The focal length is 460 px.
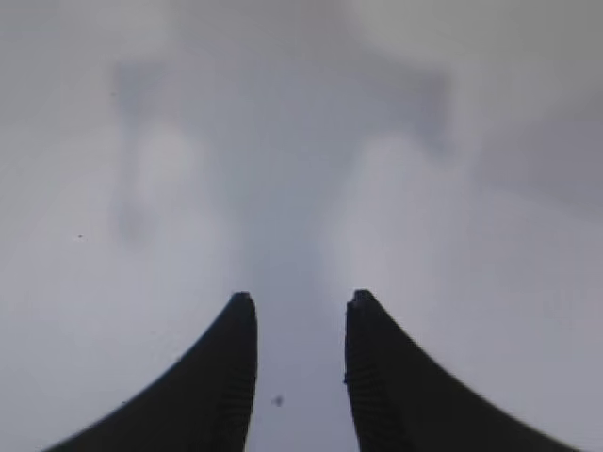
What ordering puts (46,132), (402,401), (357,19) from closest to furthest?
1. (402,401)
2. (357,19)
3. (46,132)

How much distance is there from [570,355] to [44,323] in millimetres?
277

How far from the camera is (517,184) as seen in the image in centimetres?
22.0

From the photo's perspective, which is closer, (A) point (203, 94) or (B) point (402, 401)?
(B) point (402, 401)

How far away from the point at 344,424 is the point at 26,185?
211mm

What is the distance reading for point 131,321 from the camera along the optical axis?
253mm

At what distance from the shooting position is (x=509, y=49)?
0.692 ft

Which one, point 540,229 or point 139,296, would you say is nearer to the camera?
point 540,229

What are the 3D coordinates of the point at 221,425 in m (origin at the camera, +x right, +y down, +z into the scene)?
(-0.013, 0.034, 0.073)

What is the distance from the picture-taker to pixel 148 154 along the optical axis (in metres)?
0.24

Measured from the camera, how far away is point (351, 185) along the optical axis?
228mm

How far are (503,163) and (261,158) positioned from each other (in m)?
0.12

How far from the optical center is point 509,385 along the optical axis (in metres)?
0.24

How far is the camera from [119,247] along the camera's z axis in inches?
9.69

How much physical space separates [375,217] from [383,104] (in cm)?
5.5

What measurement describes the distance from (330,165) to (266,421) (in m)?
0.14

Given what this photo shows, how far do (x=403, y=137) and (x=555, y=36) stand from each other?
79 mm

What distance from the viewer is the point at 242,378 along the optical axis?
9.5 centimetres

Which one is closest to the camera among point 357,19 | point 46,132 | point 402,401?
point 402,401

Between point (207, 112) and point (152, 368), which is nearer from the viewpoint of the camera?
point (207, 112)

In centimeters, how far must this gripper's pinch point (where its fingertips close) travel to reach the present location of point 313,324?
12.7

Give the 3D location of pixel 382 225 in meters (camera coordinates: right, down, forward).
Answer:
(0.039, 0.009, 0.230)

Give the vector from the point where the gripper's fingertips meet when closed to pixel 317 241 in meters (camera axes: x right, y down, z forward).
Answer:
(0.008, -0.008, 0.114)

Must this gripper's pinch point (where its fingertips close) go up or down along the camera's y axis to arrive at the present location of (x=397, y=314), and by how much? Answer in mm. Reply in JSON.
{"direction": "down", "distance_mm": 29}

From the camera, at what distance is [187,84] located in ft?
0.75

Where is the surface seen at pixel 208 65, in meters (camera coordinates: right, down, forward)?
(-0.046, -0.069, 0.225)

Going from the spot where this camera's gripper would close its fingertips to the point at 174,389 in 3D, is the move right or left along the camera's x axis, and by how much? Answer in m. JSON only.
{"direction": "left", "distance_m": 0.020}
